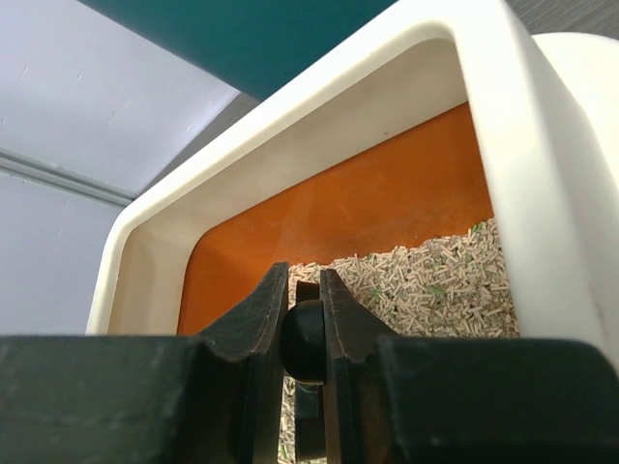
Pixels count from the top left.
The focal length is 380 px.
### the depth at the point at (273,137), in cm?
It's 15.0cm away.

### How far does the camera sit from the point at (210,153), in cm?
The camera is 16.8cm from the point at (210,153).

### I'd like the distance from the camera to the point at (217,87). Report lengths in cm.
Looks like 58.3cm.

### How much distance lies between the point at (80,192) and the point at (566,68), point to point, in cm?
Estimated: 82.5cm.

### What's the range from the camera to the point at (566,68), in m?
That's 0.122m.

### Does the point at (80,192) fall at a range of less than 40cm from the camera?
Nope

